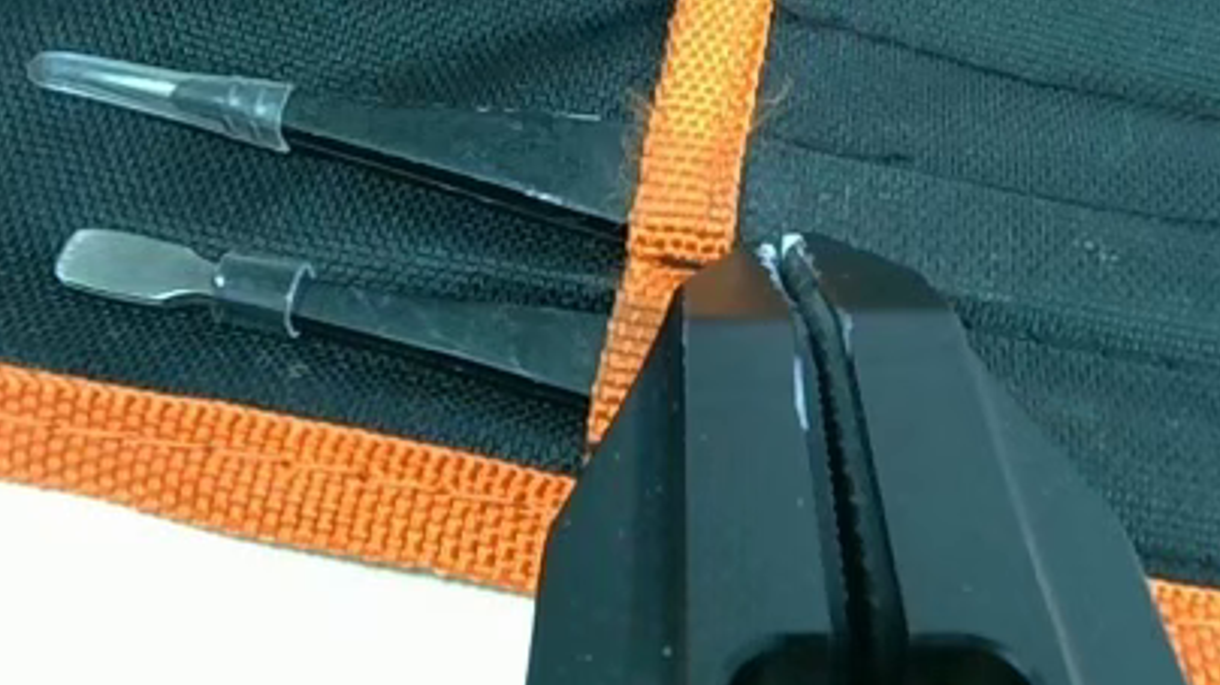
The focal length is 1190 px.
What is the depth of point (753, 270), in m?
0.082
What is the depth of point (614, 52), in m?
0.110
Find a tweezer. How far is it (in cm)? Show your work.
Location: (542, 348)
Opposite edges: (66, 247), (595, 359)
Size in the image = √((595 - 66)² + (359 - 247)²) = 541 px
Actual size ≈ 4.7 cm
Depth = focal length · actual size / size in the image = 1190 · 4.7 / 541 = 10.3 cm
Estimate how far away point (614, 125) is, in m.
0.111
